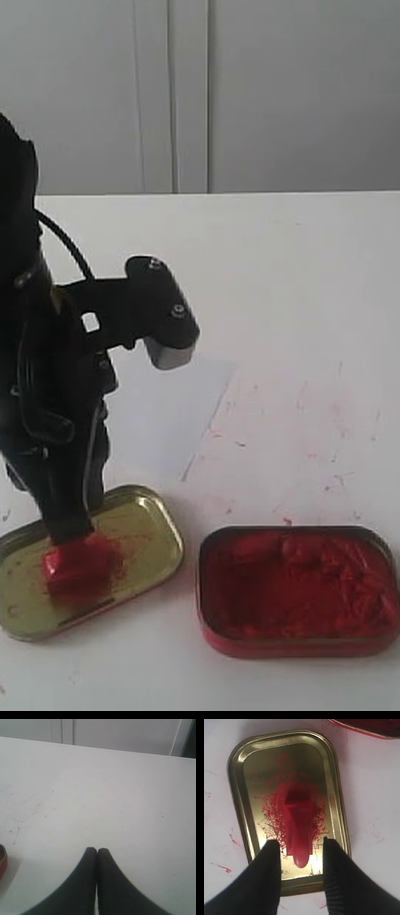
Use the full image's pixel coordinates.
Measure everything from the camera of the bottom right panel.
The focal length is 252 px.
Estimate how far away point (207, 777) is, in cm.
20.4
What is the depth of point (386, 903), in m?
0.07
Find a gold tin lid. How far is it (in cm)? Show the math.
Location: (237, 781)
Opposite edges: (277, 733), (302, 894)
Apparent size = √((302 − 277)² + (894 − 733)²) = 163 px
True size ≈ 13.6 cm
Distance = focal length × true size ÷ apparent size = 252 × 13.6 ÷ 163 = 21.0 cm
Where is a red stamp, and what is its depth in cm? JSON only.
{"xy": [299, 827], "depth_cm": 17.9}
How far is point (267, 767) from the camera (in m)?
0.20
